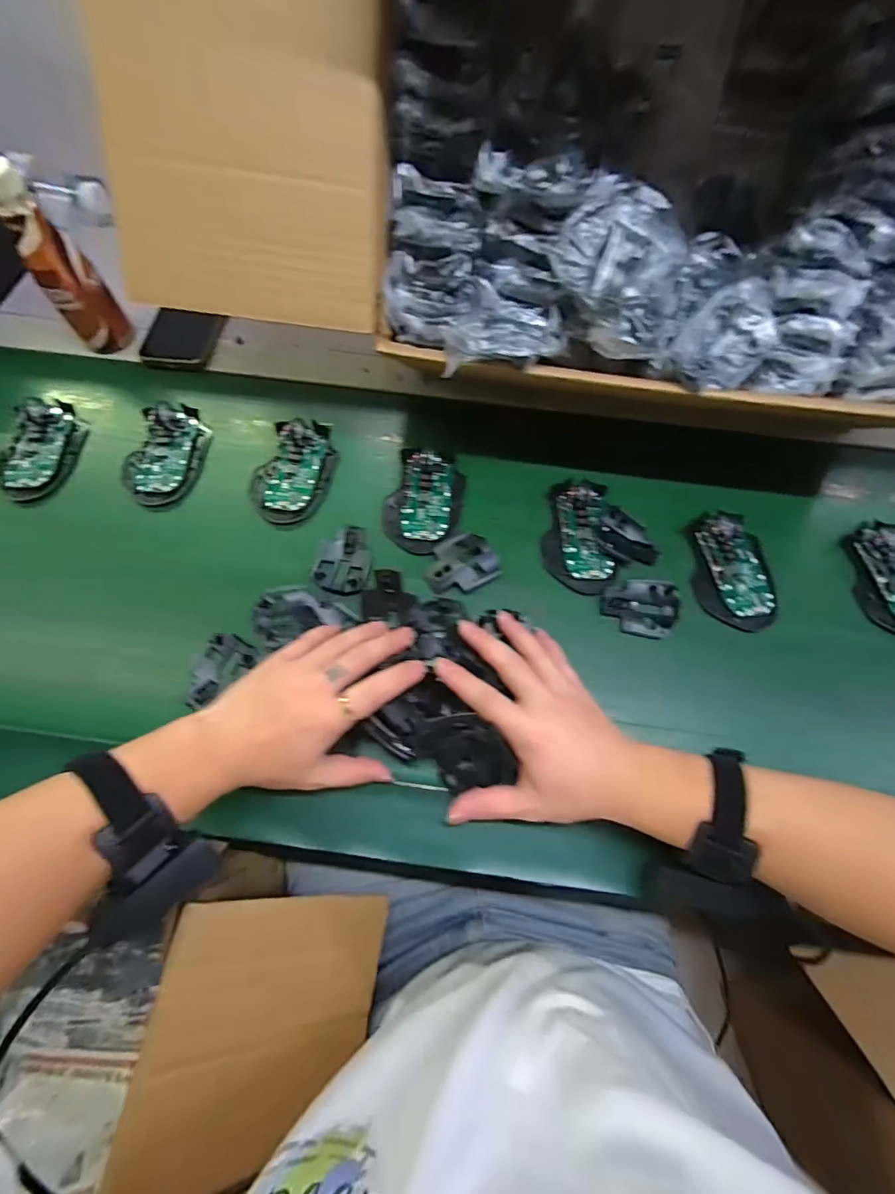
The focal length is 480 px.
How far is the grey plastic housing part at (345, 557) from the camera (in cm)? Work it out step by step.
Opposite edges: (347, 526), (347, 596)
Real span ~ 6.5 cm
Span in pixels = 596 - 526 = 70 px
Distance from the camera = focal length * real span / span in pixels = 480 * 6.5 / 70 = 44.6 cm
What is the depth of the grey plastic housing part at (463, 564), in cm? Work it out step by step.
Opposite edges: (427, 571), (501, 571)
Real span ~ 6.8 cm
Span in pixels = 501 - 427 = 74 px
Distance from the camera = focal length * real span / span in pixels = 480 * 6.8 / 74 = 44.1 cm
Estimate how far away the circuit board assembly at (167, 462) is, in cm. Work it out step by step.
Opposite edges: (183, 404), (147, 508)
Real span ~ 11.1 cm
Span in pixels = sqrt((183 - 147)**2 + (508 - 404)**2) = 110 px
Distance from the camera = focal length * real span / span in pixels = 480 * 11.1 / 110 = 48.4 cm
